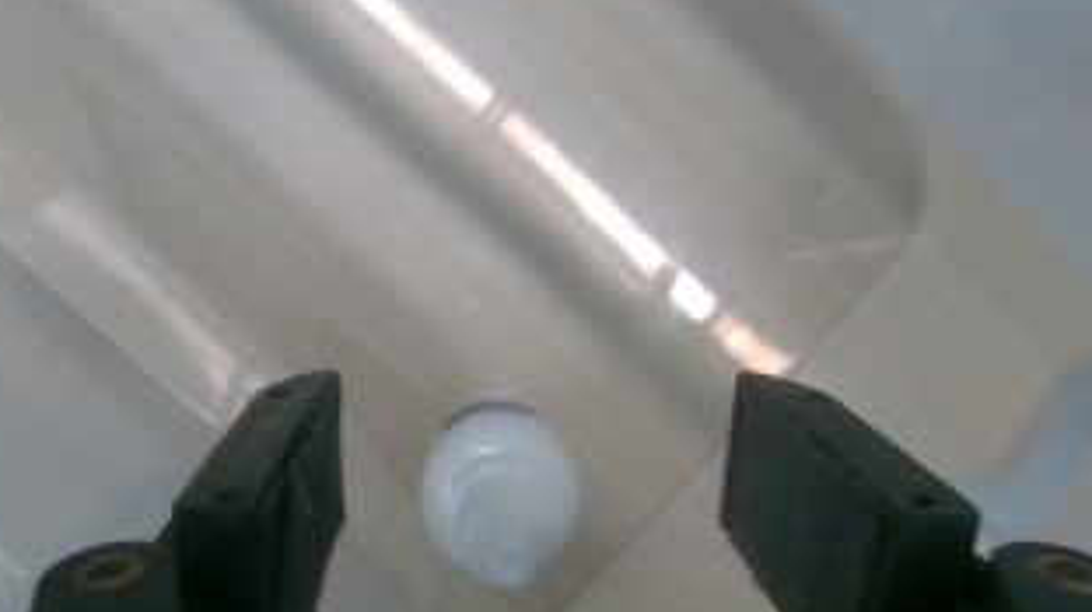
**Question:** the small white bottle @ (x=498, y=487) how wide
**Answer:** 3.2 cm

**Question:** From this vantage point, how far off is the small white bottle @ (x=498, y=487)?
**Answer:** 14.1 cm

